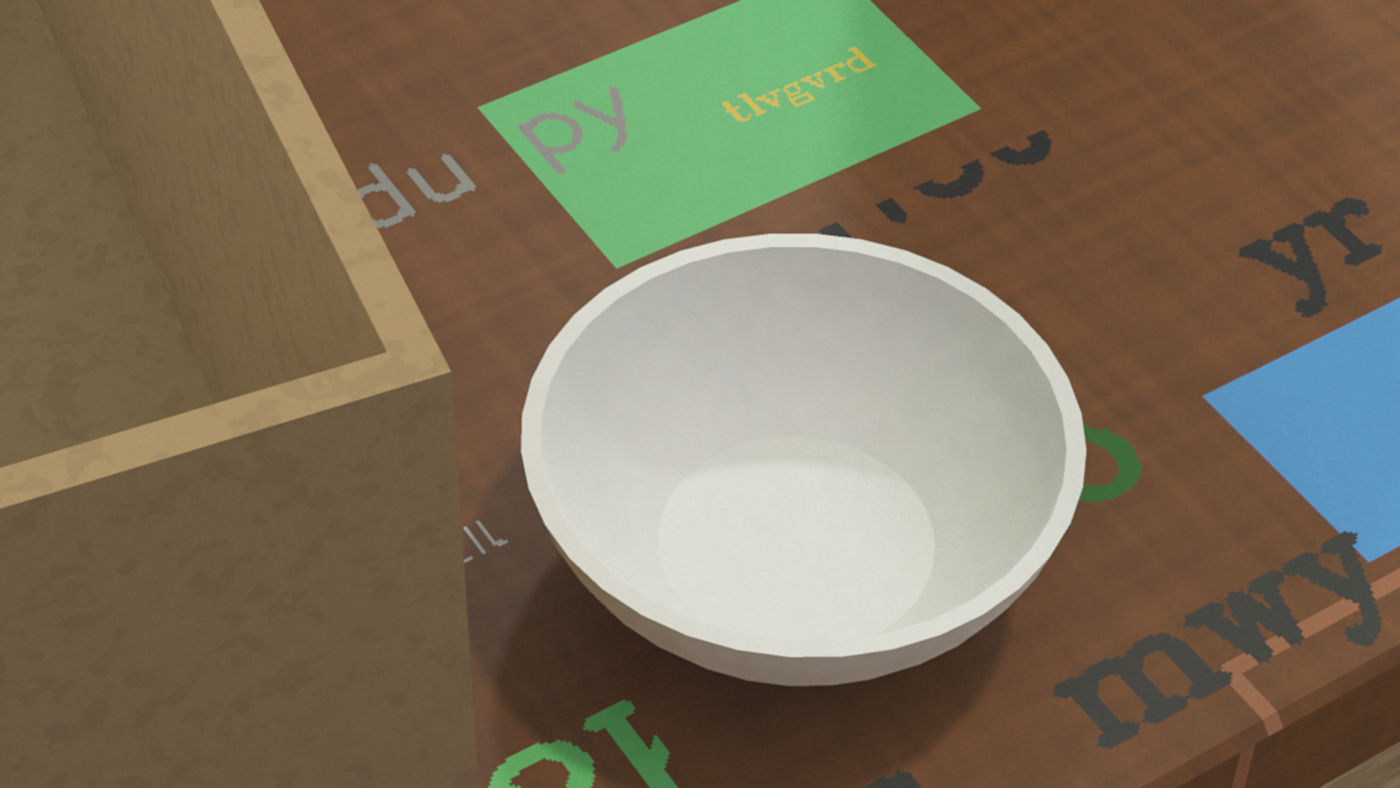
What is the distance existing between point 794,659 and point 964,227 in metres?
0.13

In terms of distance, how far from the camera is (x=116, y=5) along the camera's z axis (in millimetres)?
473

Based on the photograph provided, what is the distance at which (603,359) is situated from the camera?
0.48 meters

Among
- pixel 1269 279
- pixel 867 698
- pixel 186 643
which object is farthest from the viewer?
pixel 1269 279

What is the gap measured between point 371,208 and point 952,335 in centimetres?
11.4

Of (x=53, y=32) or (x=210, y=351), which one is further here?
(x=53, y=32)

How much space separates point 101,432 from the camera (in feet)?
1.63

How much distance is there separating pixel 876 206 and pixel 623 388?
77 millimetres

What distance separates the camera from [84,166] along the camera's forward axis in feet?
1.77

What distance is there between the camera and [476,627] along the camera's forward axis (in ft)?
1.56

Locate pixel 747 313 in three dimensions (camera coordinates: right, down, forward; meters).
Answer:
(0.008, -0.013, 0.495)

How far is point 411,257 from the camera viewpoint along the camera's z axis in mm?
530

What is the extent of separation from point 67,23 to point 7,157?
27 mm

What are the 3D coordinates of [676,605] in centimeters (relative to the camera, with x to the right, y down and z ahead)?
(-0.4, 3.3, 47.2)

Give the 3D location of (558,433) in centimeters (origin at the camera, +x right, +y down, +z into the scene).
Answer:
(-2.2, 0.6, 47.1)

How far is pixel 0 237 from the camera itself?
527 millimetres

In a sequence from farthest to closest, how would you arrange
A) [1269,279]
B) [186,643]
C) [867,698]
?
1. [1269,279]
2. [867,698]
3. [186,643]

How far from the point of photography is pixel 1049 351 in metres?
0.47

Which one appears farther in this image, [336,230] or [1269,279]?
[1269,279]

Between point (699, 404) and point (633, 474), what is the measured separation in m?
0.02

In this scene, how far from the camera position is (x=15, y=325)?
0.51m

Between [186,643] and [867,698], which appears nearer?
[186,643]

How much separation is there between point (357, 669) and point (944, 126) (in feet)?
0.70
